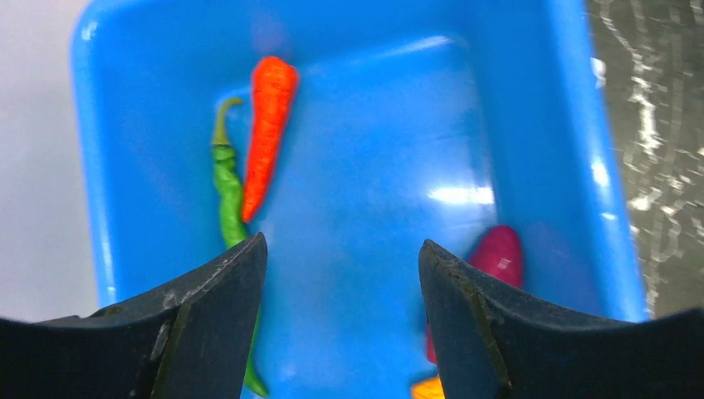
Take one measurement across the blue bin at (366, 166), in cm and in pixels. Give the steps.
Real span ≈ 30.7 cm
Opposite edges: (87, 199), (623, 199)
Span in the image = 623 - 87 = 536 px
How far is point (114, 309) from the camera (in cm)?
7.8
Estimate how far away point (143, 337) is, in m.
0.061
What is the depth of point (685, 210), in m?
0.263
